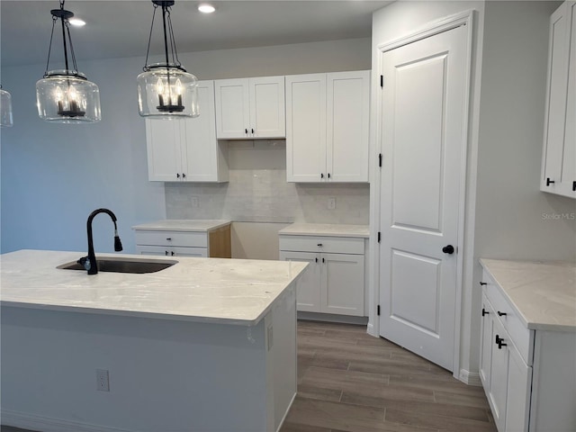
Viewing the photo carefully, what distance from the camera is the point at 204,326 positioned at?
194 cm

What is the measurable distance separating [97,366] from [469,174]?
253 cm

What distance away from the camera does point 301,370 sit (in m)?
2.95

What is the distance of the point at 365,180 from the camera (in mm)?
3756

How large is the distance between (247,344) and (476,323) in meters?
1.67

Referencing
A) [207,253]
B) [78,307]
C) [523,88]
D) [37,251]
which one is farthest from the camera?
[207,253]

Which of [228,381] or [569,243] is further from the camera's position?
[569,243]

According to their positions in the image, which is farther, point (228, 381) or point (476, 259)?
point (476, 259)

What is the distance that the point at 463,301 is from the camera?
2721 mm

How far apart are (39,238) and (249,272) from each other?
4194 mm

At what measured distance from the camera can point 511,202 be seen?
2.52 m

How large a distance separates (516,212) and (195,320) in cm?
208

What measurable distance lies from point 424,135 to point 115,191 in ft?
12.3

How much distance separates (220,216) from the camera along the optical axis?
4609 millimetres

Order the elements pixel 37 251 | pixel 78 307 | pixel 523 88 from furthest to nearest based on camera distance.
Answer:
1. pixel 37 251
2. pixel 523 88
3. pixel 78 307

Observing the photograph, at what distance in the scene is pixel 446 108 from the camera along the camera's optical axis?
2.74 metres

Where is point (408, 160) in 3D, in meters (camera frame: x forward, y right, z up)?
(3.06, 0.93, 0.43)

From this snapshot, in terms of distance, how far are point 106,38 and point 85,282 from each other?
9.12ft

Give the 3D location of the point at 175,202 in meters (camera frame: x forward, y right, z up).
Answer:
(4.74, -1.36, 0.17)

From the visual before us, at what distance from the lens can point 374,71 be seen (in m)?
3.32

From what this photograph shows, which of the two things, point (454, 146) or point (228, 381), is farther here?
point (454, 146)

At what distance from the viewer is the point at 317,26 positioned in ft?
11.9

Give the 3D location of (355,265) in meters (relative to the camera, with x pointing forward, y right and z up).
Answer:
(3.69, 0.63, -0.46)
